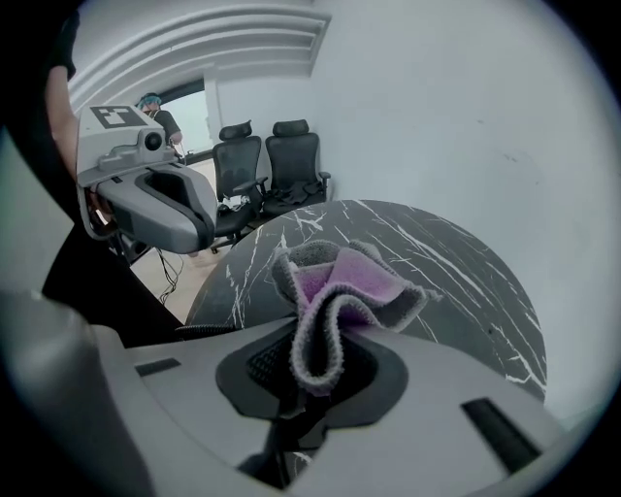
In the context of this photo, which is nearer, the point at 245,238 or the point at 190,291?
the point at 245,238

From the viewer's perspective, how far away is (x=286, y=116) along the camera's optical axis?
3.833 feet

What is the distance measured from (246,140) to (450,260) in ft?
4.93

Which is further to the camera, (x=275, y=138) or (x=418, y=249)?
(x=275, y=138)

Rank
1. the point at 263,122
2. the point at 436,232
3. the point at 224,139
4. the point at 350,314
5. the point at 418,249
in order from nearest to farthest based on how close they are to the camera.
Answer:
the point at 350,314
the point at 418,249
the point at 436,232
the point at 224,139
the point at 263,122

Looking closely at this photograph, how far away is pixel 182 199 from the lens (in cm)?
8.9

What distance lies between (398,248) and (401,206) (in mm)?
260

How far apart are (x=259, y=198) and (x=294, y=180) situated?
15.24 inches

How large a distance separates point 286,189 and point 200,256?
1.20 meters

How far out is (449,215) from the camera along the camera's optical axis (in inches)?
17.10

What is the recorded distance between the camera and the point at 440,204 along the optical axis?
46.1cm

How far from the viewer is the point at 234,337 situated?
0.219 feet

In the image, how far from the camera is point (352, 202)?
508 millimetres

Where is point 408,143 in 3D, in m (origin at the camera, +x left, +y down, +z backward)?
(-0.411, -0.458, -0.503)

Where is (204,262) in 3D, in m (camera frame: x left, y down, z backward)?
(1.155, 0.164, -1.322)

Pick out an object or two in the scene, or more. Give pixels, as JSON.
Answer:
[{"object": "cloth", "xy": [340, 286]}]

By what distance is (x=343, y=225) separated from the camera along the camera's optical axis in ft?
1.29

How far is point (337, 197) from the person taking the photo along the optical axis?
122.2 cm
